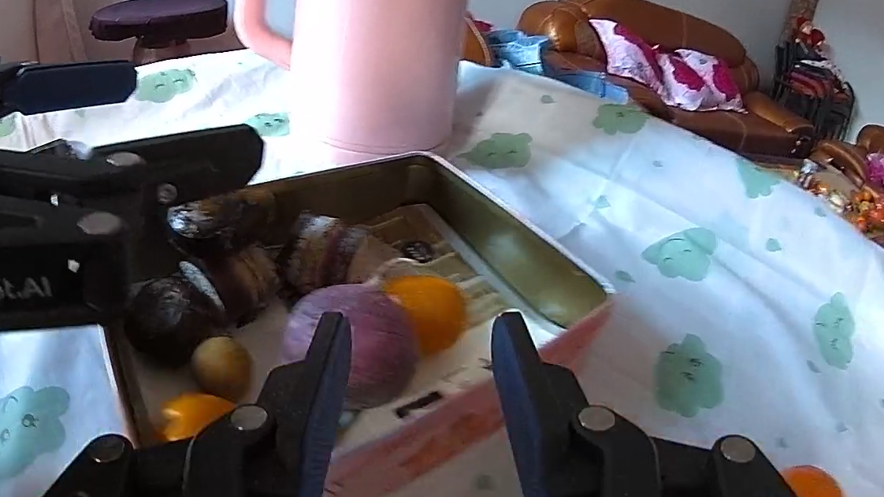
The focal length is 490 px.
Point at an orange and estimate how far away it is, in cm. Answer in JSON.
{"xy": [432, 299], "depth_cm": 20.3}
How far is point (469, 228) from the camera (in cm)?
28.0
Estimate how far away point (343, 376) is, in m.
0.103
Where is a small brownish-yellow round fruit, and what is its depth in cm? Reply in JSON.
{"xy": [221, 364], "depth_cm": 16.8}
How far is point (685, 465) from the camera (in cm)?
6.3
